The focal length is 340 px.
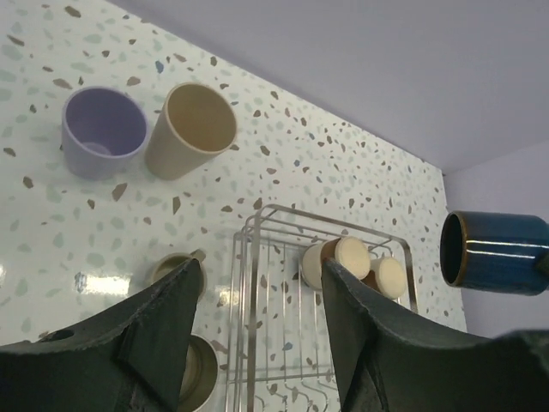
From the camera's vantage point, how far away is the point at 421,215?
83.4 centimetres

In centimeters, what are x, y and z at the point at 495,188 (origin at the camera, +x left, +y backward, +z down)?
(-57.1, -87.8, -5.4)

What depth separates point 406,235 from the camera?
77.2 centimetres

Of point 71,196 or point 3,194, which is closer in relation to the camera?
point 3,194

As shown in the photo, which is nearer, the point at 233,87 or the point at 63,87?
the point at 63,87

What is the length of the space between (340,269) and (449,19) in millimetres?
554

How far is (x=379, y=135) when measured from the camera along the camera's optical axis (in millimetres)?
815

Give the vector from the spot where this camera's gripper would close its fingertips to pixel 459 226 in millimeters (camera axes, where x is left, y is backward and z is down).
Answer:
(-154, -123, -10)

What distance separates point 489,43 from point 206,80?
0.48 meters

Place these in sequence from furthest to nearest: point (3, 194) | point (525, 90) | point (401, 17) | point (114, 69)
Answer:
point (525, 90), point (401, 17), point (114, 69), point (3, 194)

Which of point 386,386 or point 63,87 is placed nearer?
point 386,386

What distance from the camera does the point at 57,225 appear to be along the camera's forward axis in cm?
37.0

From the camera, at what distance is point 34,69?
1.311 feet

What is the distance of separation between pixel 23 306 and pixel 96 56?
1.075ft

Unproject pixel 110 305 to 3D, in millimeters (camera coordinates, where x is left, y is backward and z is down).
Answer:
(194, -380, 111)

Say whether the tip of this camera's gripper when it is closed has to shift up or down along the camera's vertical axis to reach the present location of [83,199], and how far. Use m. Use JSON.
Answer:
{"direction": "up", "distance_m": 0.035}

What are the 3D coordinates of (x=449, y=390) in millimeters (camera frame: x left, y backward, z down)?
(-25, -48, 26)

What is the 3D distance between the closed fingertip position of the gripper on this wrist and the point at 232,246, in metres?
0.35

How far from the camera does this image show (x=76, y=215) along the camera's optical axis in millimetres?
384

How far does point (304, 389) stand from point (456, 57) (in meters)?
0.61

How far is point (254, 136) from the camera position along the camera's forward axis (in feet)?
1.90

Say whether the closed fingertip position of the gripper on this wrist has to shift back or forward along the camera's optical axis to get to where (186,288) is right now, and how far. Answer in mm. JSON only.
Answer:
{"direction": "back", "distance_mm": 25}

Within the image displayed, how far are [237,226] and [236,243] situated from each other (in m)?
0.03

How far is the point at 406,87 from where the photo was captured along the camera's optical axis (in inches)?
25.89

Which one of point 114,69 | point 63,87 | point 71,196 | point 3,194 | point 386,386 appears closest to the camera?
point 386,386

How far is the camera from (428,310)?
0.74 meters

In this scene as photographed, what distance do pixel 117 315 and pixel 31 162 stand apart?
0.38 meters
